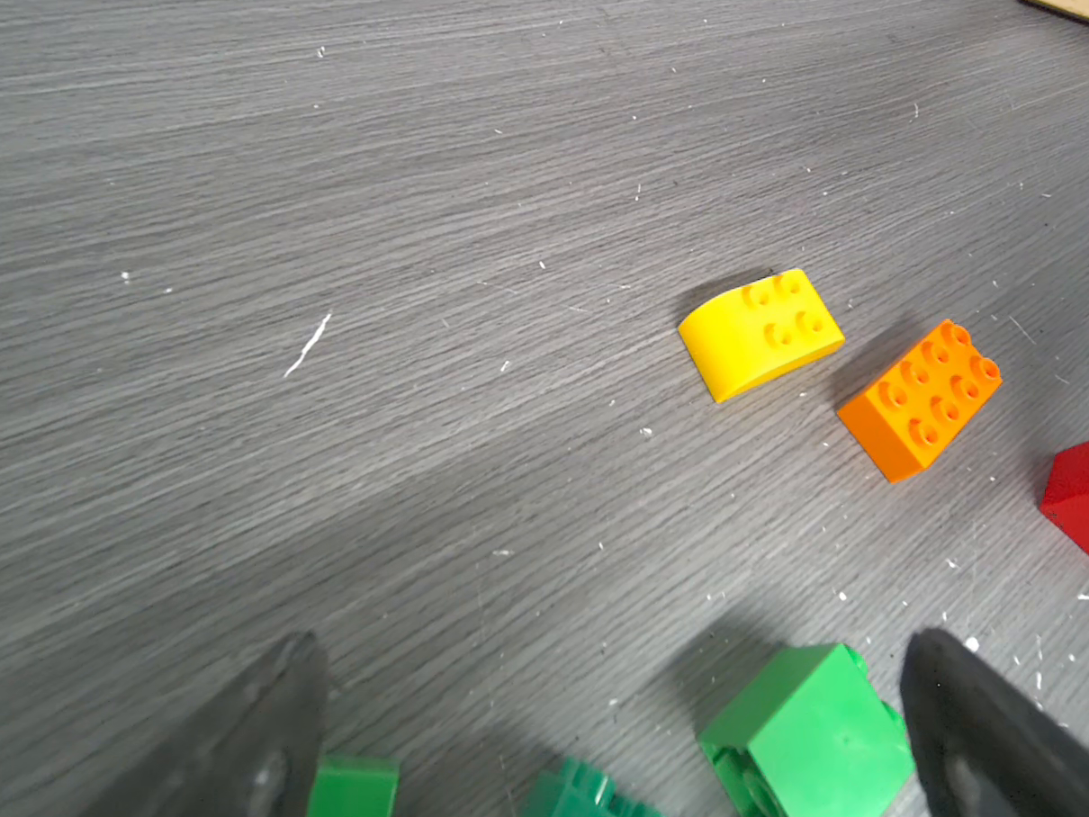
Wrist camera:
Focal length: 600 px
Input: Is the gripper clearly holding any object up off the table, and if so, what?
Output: No, nothing is clearly held up
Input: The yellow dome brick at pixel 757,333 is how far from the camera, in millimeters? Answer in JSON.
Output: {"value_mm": 220}
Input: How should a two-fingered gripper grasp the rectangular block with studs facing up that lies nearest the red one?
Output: Pinch it across its two long sides
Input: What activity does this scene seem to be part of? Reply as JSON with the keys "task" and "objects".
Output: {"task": "picking up or sorting", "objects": "toy building bricks"}
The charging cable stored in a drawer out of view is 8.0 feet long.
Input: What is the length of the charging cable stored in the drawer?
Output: 8.0 feet
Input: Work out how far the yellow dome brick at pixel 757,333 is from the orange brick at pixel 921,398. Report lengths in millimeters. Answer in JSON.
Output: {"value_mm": 67}
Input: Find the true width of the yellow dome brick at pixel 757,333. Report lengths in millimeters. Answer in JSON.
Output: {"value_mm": 34}
